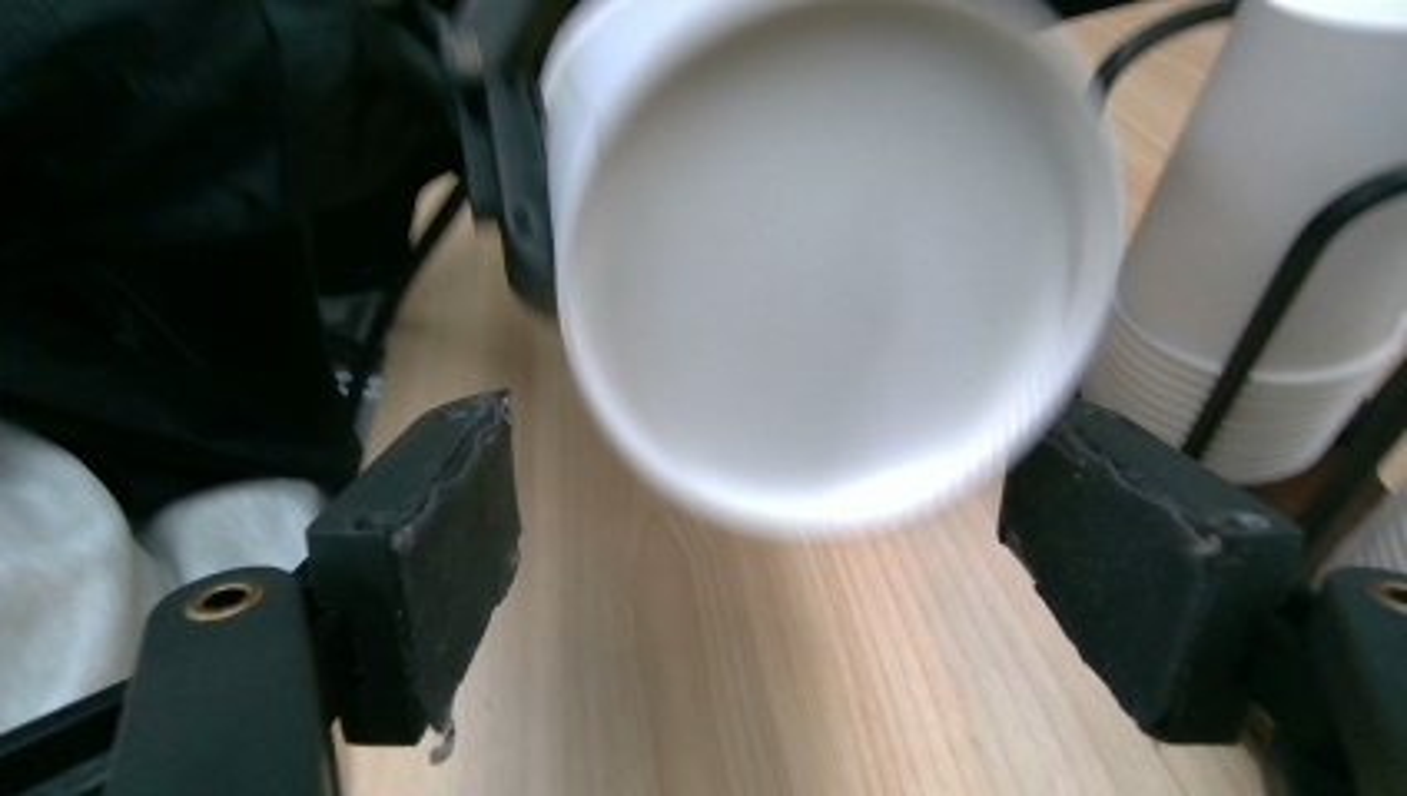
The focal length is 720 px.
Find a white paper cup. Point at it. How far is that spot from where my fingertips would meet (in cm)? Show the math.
Where the fingertips would meet: at (758, 452), depth ≈ 11.2 cm
White paper cup: at (834, 167), depth ≈ 8.6 cm
Ahead = object depth − fingertip depth = 8.6 − 11.2 = -2.6 cm
Right of the fingertips ≈ 0.7 cm
Down from the fingertips ≈ -3.6 cm
Straight-line distance = √(ahead² + right² + down²) = √((-2.6)² + 0.7² + (-3.6)²) = 4.5 cm
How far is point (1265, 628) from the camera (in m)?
0.065
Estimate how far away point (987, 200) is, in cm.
9.0
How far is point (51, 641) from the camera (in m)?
0.220
